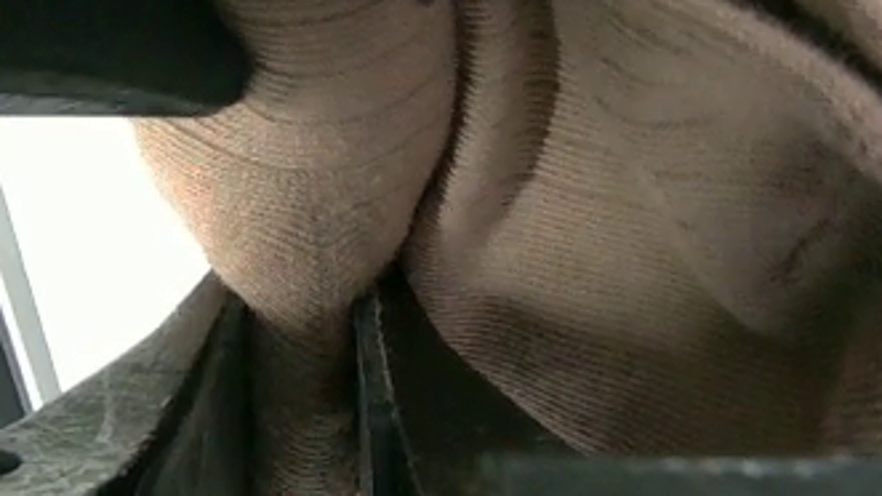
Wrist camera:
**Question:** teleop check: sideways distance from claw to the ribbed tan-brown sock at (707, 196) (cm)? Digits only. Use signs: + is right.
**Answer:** +4.2

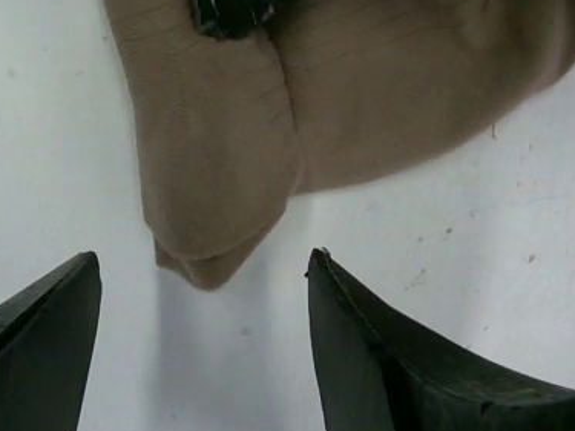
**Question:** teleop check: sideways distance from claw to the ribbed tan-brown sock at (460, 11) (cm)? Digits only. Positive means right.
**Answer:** +7.2

